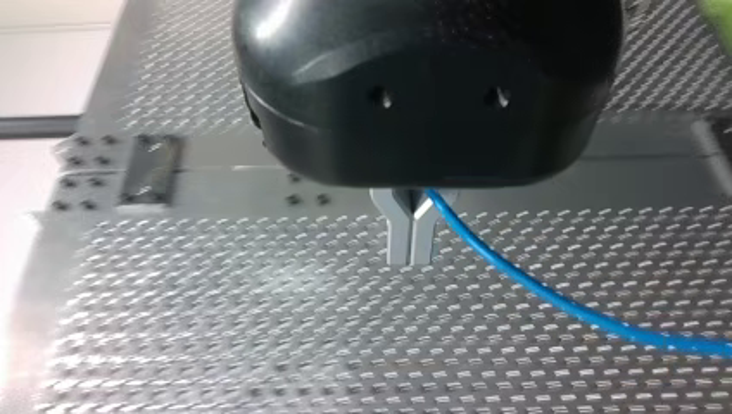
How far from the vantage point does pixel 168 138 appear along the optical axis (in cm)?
58.6

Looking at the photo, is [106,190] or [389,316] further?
[106,190]

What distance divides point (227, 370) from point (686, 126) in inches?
21.18

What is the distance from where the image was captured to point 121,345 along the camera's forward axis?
45.8cm

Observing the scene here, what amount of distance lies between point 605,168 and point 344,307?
310 mm

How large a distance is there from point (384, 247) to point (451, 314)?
0.301 feet

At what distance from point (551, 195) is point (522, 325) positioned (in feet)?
0.485

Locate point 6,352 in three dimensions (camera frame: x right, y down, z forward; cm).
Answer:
(-32.1, 11.3, 45.9)

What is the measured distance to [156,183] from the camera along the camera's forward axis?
1.810 ft

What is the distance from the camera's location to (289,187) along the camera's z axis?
54.9 cm

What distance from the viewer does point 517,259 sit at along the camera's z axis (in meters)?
0.493

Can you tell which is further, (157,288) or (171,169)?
(171,169)

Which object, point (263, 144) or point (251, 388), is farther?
point (263, 144)

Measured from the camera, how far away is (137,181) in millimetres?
553

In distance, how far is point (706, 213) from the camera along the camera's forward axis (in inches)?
20.23

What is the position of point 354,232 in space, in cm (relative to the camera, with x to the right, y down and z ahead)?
(-1.7, 0.8, 51.5)

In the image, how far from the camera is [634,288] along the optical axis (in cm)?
47.2
